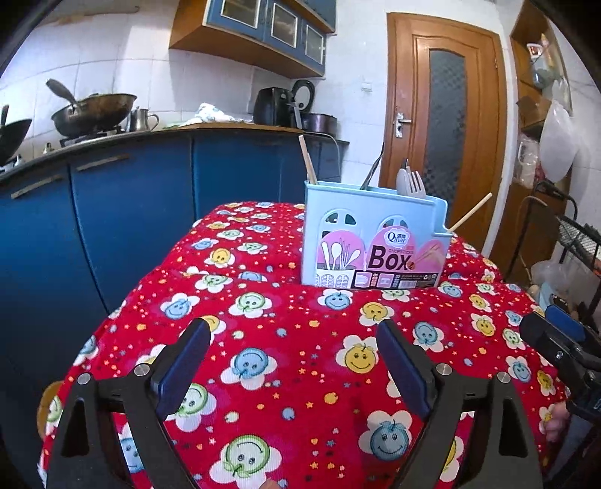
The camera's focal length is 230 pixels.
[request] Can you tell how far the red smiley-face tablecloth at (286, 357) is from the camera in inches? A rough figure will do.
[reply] About 7 inches.
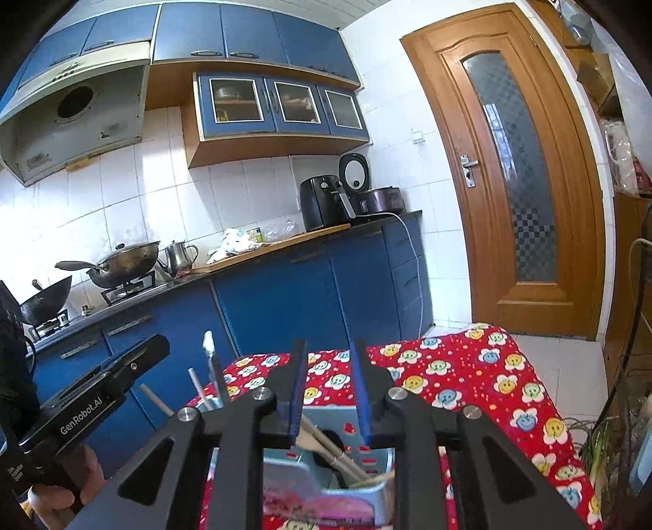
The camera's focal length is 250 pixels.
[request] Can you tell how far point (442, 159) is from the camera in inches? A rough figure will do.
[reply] About 47 inches.
